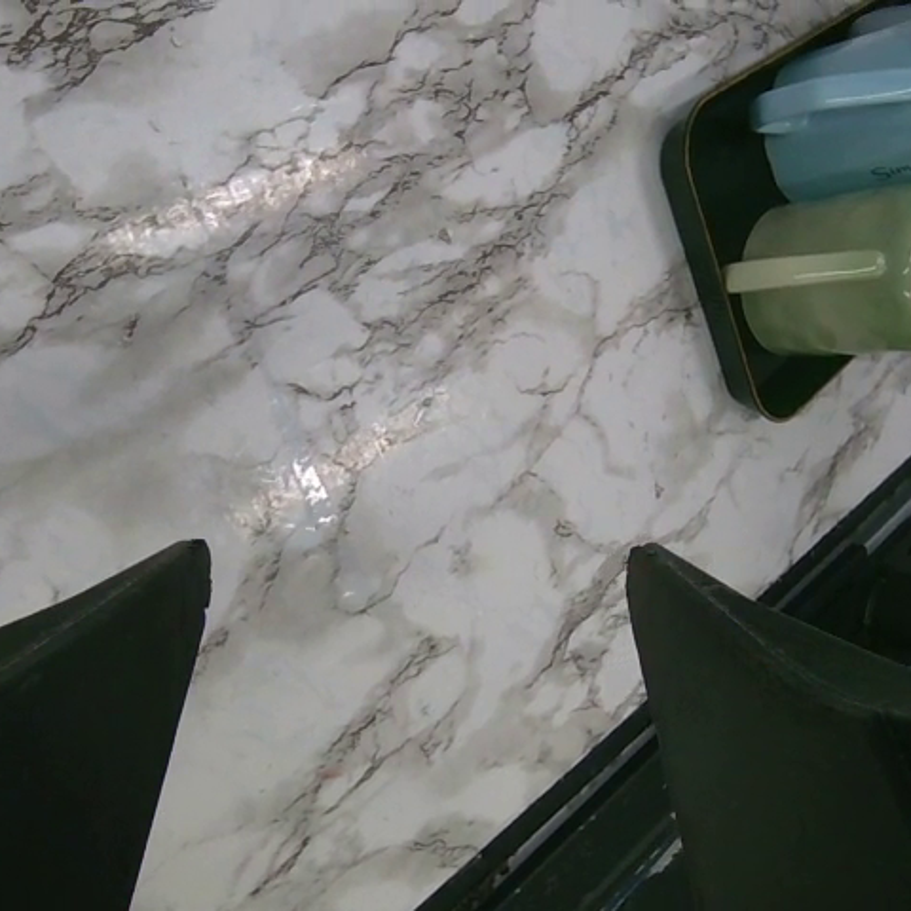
Q1. Would the marble be in the half of this photo touching the neighbouring image if the neighbour went on the right?
A) no
B) yes
A1. A

Q2. If a vertical line through the gripper splits the frame and I delete the piece holding the green mug, is it the left or right piece that gets deleted?
A) right
B) left
A2. A

Q3. Looking from the camera, where would a wedge on the green mug stop it from drifting sideways into the marble, right or left?
A) right
B) left
A3. B

